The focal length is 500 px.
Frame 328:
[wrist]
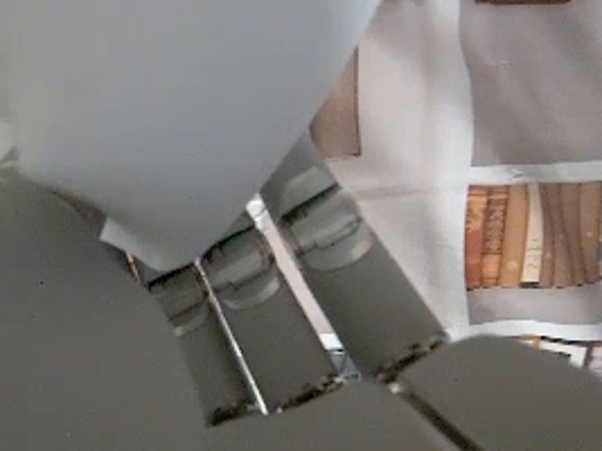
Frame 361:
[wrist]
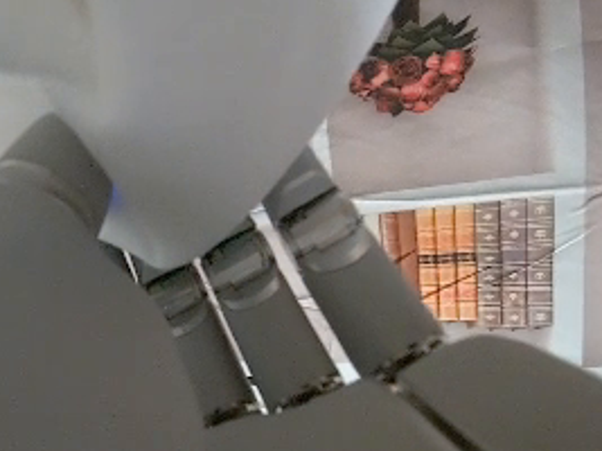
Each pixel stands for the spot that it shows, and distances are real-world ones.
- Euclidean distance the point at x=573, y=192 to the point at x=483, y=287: 9 centimeters
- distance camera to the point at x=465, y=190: 50 centimeters
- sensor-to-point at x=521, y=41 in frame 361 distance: 48 centimeters
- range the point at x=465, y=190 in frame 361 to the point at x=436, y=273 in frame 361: 7 centimeters
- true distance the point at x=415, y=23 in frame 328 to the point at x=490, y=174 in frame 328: 16 centimeters
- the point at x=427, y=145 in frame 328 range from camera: 57 centimeters
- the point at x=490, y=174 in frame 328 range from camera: 59 centimeters
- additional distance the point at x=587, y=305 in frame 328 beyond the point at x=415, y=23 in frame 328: 9 centimeters
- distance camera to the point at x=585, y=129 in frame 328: 62 centimeters
